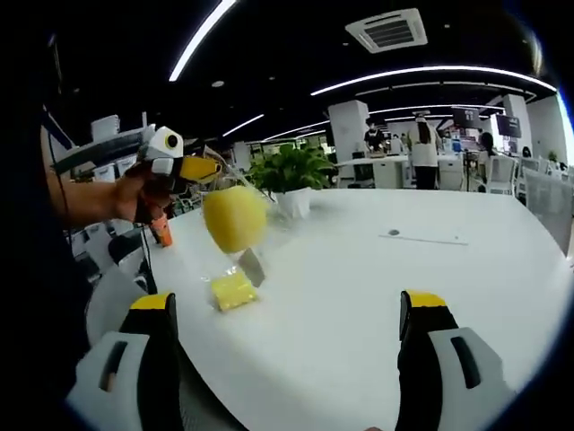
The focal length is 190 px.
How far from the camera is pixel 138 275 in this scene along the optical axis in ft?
2.812

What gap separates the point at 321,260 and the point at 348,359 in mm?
293

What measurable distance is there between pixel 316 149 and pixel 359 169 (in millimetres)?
3463

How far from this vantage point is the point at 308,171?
0.775 m

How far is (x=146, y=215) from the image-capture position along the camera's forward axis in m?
0.250

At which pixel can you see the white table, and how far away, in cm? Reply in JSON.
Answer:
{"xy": [359, 295], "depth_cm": 32.6}

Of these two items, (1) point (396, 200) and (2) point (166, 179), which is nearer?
(2) point (166, 179)

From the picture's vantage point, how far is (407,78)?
3.038m

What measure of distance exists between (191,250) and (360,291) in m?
0.659

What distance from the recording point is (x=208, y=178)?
21.4 cm

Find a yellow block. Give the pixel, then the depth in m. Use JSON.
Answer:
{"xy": [234, 219], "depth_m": 0.194}

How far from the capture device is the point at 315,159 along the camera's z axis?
777 millimetres

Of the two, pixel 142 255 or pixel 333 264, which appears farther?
pixel 142 255

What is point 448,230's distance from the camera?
1.418 feet

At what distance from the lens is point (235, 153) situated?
18.531 ft

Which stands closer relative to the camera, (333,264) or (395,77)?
(333,264)

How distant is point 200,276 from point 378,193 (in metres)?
0.952

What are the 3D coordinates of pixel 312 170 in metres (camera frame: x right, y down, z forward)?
(0.101, -0.177, 0.783)

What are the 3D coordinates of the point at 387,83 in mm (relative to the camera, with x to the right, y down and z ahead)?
(2552, -3293, 3544)
